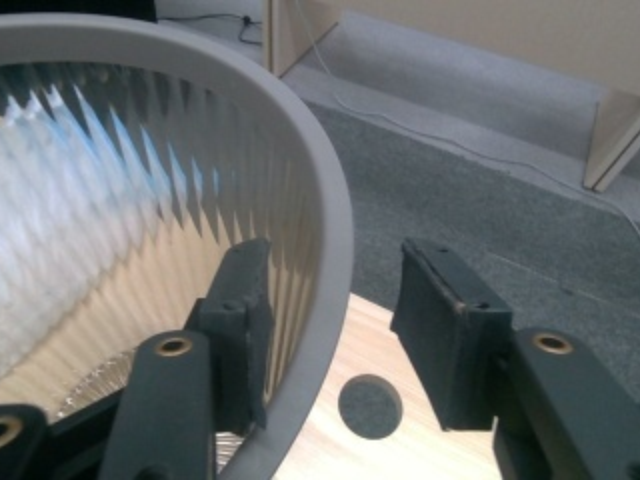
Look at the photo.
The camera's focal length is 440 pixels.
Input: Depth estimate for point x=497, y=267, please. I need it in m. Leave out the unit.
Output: 1.22
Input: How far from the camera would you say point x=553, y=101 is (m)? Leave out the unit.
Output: 1.76
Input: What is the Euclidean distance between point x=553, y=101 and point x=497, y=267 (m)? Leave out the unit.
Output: 0.92
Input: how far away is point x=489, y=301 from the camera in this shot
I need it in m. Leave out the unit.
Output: 0.08
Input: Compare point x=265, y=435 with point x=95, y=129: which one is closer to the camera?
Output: point x=265, y=435
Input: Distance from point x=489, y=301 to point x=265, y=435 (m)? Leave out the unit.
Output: 0.04
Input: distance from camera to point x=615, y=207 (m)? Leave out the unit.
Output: 1.41
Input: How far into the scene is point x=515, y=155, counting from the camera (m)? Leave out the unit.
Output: 1.53
